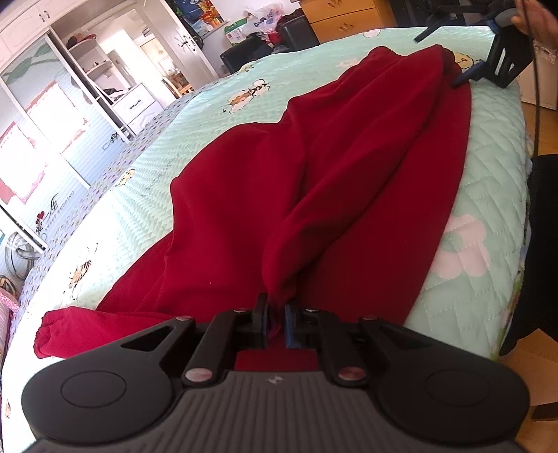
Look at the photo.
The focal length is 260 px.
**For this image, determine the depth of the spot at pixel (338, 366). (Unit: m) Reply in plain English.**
The distance from the camera to the spot at pixel (338, 366) is 0.06m.

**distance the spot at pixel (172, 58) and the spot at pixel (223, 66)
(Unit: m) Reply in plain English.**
Measured in 3D, the distance from the spot at pixel (172, 58) to the spot at pixel (223, 66) is 0.87m.

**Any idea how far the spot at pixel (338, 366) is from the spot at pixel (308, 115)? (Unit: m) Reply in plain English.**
The direct distance between the spot at pixel (338, 366) and the spot at pixel (308, 115) works out to 0.22m.

